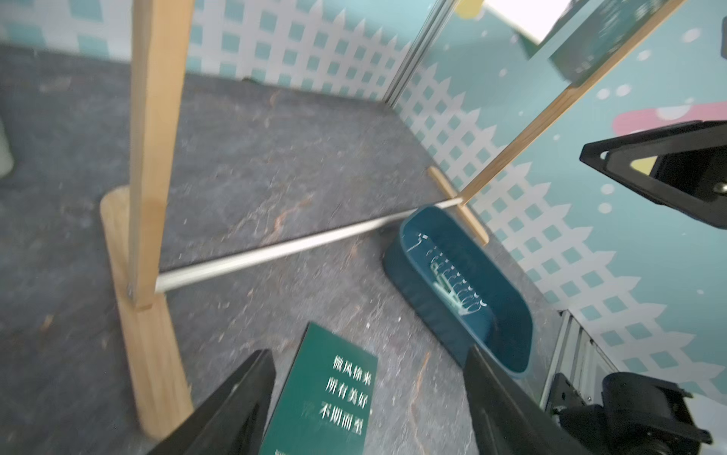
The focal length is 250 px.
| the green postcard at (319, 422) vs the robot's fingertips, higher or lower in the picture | lower |
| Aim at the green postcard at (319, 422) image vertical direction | down |
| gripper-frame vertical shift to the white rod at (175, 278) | 64 mm down |
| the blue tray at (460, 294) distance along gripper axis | 273 mm |
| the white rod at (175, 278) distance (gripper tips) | 227 mm |
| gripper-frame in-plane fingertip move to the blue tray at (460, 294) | 161 mm right / 215 mm down |
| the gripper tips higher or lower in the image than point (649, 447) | higher |
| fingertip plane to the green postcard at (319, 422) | 69 mm |
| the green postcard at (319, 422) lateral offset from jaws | 45 mm left |
